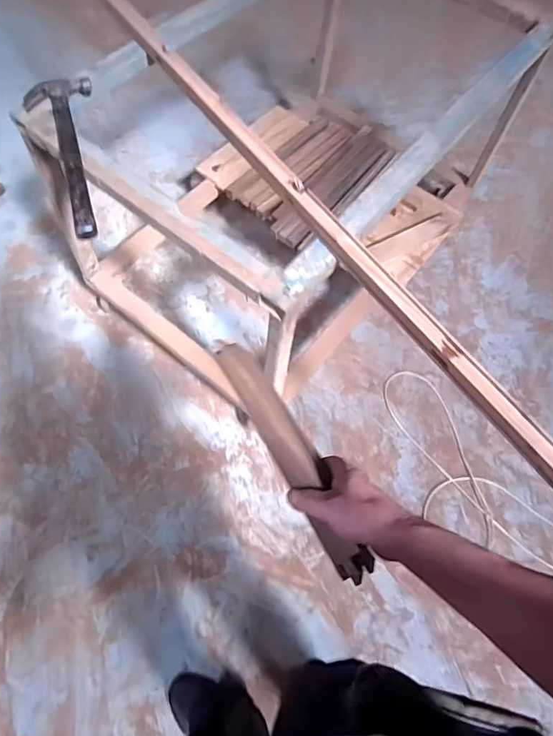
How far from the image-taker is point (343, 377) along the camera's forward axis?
4.971ft

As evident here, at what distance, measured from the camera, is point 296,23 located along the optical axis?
1853 millimetres

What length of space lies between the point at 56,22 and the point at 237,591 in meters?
2.536

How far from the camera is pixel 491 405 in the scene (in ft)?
2.272

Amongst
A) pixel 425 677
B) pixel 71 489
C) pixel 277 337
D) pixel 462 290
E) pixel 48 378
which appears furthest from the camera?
pixel 462 290

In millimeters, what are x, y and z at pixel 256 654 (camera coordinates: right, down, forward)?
(-50, 681, 1178)

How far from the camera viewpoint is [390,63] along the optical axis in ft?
6.579

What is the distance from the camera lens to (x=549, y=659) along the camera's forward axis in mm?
373

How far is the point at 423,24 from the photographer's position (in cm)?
182.9

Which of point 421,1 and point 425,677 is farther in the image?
point 421,1

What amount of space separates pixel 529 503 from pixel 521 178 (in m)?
1.225

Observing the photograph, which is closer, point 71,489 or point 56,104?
point 56,104

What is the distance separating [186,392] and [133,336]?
0.845 feet

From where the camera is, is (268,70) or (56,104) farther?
(268,70)

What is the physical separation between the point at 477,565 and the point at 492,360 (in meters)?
1.312

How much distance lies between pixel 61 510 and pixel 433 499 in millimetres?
1008

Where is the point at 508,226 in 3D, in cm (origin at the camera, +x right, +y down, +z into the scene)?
(84.8, -52.1, 177.7)

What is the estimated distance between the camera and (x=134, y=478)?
1.343 metres

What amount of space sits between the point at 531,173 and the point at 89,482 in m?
1.929

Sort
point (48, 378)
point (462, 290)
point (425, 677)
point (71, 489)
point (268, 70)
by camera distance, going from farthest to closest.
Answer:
point (268, 70) > point (462, 290) > point (48, 378) > point (71, 489) > point (425, 677)

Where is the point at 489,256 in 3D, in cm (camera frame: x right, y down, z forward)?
(76.5, -40.3, 174.5)

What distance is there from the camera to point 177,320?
155.7 cm

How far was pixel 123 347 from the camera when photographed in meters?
1.506
